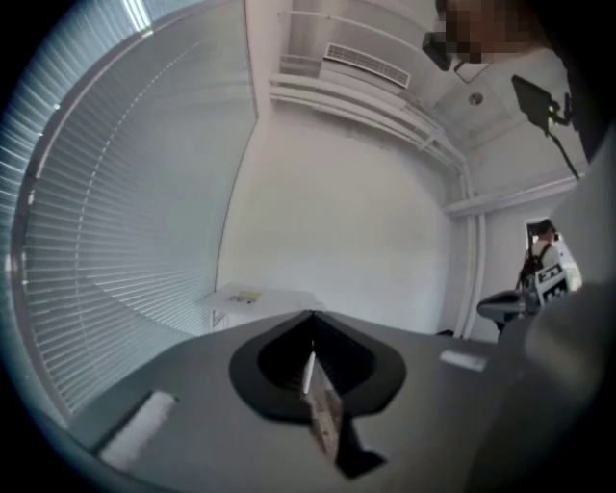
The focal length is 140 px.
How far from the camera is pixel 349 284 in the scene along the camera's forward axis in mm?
1306

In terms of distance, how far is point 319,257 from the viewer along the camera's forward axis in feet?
4.233

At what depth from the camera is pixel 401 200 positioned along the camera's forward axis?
140.4 centimetres

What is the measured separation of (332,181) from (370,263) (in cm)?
87.4

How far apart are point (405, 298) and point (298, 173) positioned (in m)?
1.714

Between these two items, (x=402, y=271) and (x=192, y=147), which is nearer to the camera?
(x=192, y=147)

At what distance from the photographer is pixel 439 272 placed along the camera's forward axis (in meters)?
1.421

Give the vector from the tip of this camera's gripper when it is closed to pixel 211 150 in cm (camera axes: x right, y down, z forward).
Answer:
(-54.2, -57.2, 51.3)

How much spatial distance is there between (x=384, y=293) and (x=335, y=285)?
536mm

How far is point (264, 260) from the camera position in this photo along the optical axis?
4.084ft

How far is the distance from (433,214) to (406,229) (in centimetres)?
52.7

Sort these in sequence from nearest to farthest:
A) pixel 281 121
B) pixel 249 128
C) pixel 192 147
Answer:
pixel 192 147, pixel 249 128, pixel 281 121

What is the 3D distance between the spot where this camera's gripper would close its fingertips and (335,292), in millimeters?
1261

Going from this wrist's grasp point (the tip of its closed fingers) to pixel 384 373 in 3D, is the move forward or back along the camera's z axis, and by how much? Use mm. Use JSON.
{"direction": "back", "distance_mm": 65}

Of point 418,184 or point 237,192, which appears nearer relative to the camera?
point 237,192

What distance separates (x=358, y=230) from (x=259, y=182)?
104.6 cm

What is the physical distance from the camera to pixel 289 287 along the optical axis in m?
1.253

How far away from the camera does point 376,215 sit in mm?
1364

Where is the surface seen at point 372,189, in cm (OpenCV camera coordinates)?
(65.9, -58.2, 137.5)

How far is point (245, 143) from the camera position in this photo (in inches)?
39.29

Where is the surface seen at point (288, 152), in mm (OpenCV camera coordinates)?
(-209, -938, 1314)

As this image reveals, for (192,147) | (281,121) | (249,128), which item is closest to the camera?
(192,147)

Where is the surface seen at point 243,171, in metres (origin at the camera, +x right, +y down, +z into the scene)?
(-0.552, -0.627, 1.099)

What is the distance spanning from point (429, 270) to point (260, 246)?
73.66 inches

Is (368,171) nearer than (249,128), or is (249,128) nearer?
(249,128)

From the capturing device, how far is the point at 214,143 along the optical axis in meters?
0.626

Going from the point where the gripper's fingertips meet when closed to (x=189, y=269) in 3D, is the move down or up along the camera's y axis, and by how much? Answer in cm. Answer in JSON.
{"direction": "down", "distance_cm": 7.3}
